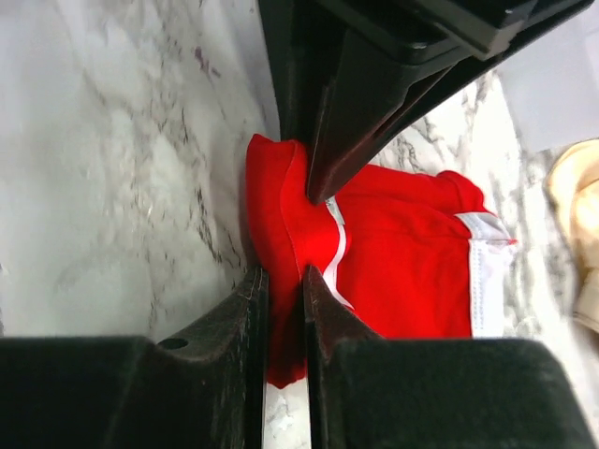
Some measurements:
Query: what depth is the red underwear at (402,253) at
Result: Along the camera's viewing axis, the red underwear at (402,253) is 0.184 meters out.
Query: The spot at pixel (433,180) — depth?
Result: The image puts the spot at pixel (433,180) at a depth of 0.210 meters.
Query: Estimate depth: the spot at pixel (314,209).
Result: The spot at pixel (314,209) has a depth from the camera of 0.151 meters.
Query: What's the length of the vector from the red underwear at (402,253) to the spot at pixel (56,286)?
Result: The direct distance between the red underwear at (402,253) and the spot at pixel (56,286) works out to 0.146 meters.
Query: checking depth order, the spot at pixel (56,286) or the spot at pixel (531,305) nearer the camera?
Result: In this photo, of the spot at pixel (56,286) and the spot at pixel (531,305), the one closer to the camera is the spot at pixel (56,286).
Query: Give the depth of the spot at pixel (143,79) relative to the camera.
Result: Seen from the camera, the spot at pixel (143,79) lies at a depth of 0.140 meters.
